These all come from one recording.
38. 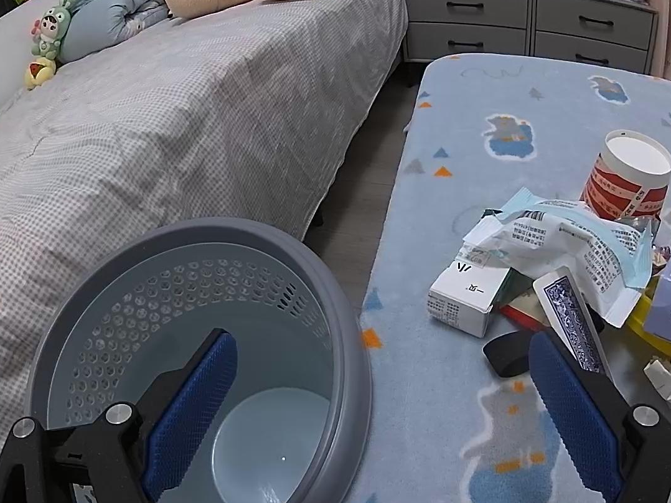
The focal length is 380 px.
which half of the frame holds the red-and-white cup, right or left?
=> right
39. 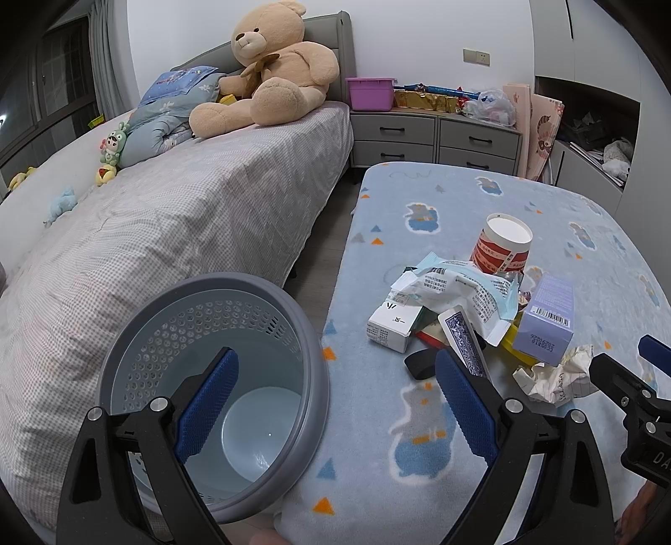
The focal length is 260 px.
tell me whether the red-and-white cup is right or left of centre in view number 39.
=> right
